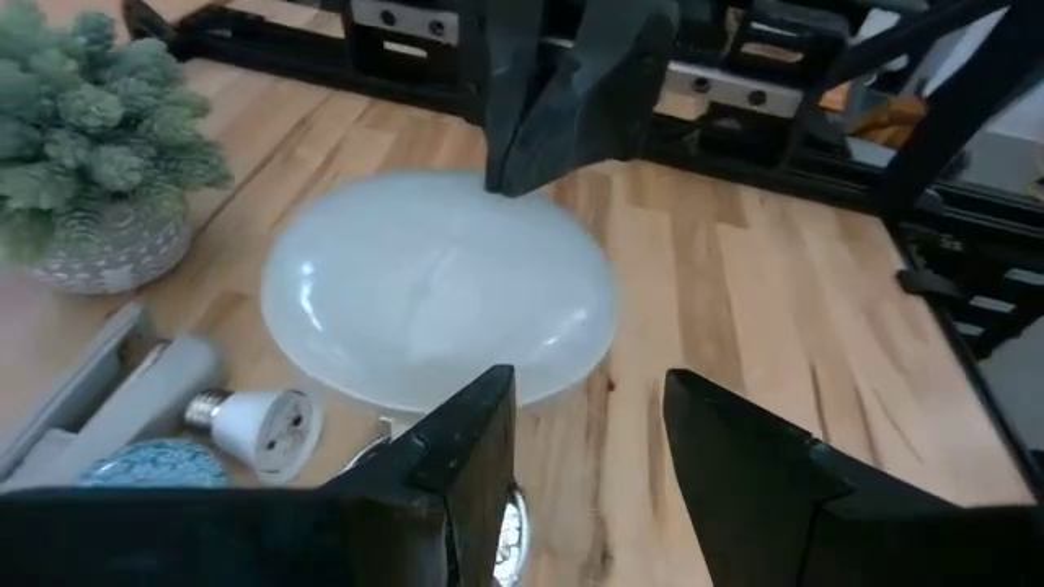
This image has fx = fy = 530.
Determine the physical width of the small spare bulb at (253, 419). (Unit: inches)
1.4 in
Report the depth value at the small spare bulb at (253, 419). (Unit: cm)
23.9 cm
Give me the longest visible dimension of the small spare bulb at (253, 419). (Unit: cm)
5.0 cm
